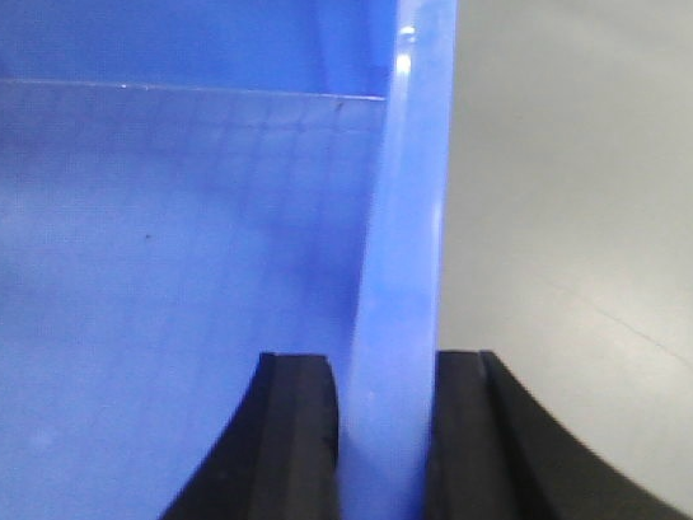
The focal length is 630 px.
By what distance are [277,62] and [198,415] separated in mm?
175

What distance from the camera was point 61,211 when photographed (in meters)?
0.326

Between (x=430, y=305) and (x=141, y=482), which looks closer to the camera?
(x=430, y=305)

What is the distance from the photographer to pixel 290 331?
28.0cm

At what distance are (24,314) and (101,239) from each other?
1.90 inches

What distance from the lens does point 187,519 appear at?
0.243 feet

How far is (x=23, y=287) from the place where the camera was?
1.027 ft

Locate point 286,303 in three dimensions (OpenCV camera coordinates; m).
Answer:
(-0.028, 0.020, 0.295)

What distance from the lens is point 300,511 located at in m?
0.077

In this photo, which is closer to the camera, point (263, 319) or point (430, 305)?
point (430, 305)

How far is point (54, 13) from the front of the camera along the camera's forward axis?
0.331 meters

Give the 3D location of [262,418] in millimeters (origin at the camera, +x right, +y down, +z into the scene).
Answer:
(-12, 24, 96)

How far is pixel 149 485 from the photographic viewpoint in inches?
10.35

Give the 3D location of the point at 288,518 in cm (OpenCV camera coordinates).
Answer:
(-0.7, 3.0, 7.6)

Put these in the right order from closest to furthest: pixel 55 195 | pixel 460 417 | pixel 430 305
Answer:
pixel 460 417, pixel 430 305, pixel 55 195

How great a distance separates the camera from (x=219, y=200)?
1.042 feet

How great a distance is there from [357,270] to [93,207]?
0.137 m

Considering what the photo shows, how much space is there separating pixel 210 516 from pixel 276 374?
34 mm

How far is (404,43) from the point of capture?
0.577 ft

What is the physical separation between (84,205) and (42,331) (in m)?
0.066

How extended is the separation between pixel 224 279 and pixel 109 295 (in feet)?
0.177

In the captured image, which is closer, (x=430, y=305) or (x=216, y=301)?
(x=430, y=305)

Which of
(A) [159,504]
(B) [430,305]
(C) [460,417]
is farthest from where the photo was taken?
(A) [159,504]
